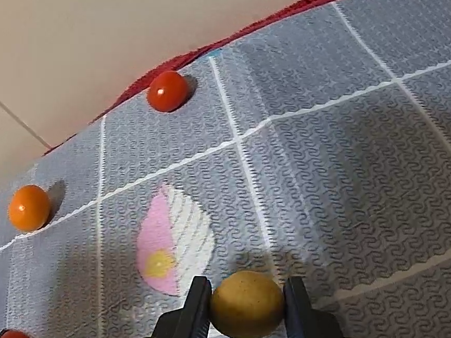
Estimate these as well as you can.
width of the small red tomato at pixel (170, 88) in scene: 31 mm.
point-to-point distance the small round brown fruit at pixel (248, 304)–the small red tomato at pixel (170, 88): 165 mm.
